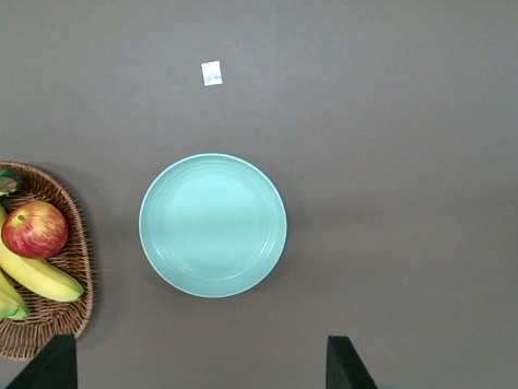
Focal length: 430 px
For the fingers to line up with the red-yellow apple, the hand should shift 230 millimetres left.
The separation between the fingertips and the mint-green plate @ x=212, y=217 measures 423 millimetres.
The forward offset of the red-yellow apple from the gripper's fingertips along the approach axis is 356 millimetres.
